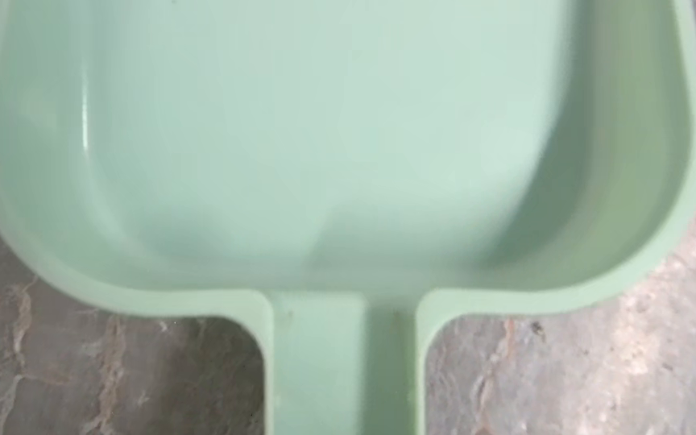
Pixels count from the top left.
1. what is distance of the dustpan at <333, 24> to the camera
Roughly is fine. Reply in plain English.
The camera sees the dustpan at <333, 24> at a depth of 13cm.
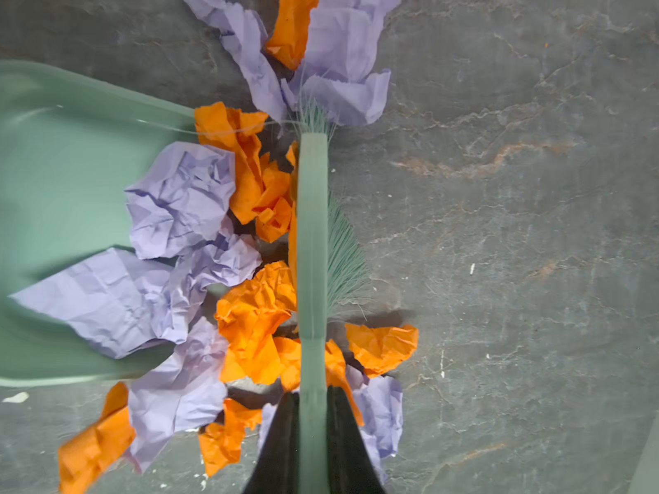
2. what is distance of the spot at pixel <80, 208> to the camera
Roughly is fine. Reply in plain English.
The camera sees the spot at pixel <80, 208> at a depth of 15cm.
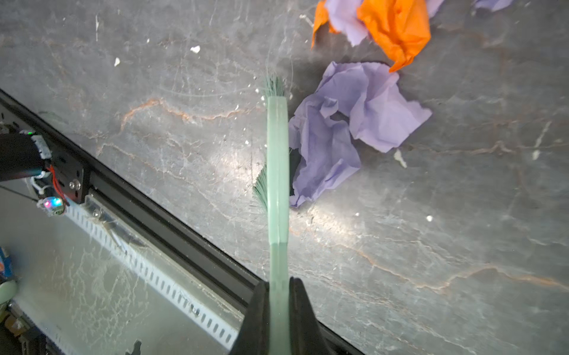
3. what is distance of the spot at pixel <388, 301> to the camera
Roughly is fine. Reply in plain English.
The camera sees the spot at pixel <388, 301> at a depth of 20cm.
